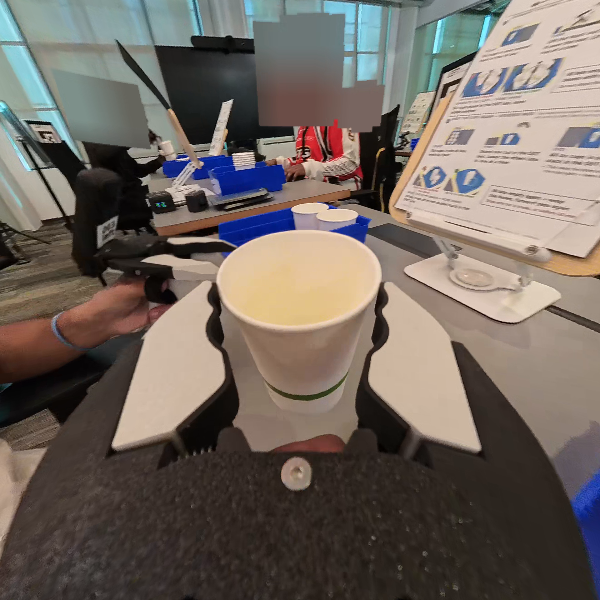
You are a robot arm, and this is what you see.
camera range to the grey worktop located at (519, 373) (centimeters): 32
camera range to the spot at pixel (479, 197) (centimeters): 38
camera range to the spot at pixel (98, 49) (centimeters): 355
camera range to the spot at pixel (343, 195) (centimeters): 104
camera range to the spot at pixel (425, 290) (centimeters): 49
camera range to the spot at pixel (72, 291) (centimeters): 214
